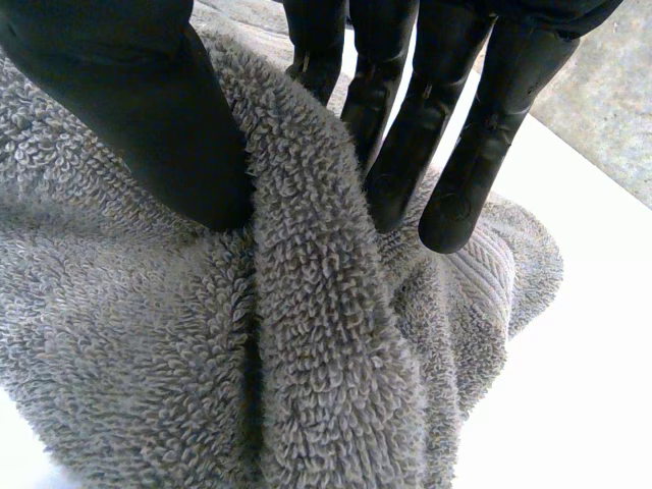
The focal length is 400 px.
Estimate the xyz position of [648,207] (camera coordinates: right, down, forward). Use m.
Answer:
(0.460, -0.048, 0.561)

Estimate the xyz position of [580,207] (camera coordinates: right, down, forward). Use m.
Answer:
(0.264, -0.035, 0.408)

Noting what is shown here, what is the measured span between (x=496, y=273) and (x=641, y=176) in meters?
0.545

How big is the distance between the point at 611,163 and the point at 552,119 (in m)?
0.108

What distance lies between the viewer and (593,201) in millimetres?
450

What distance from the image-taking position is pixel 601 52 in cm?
56.4

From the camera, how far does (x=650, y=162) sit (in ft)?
1.804

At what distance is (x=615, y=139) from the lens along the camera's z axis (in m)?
0.572

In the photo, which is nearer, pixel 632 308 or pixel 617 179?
pixel 632 308

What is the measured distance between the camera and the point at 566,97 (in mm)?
605

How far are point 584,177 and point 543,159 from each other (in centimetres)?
7.6

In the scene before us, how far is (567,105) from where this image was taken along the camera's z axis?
1.988 ft

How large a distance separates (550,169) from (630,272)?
15.6 cm

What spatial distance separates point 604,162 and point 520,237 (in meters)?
0.499

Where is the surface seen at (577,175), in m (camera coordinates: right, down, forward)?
(0.317, -0.082, 0.496)

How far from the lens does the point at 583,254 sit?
1.077 feet

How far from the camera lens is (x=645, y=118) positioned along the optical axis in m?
0.545

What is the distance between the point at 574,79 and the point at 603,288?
43.6 cm

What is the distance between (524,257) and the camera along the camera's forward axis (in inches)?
8.15
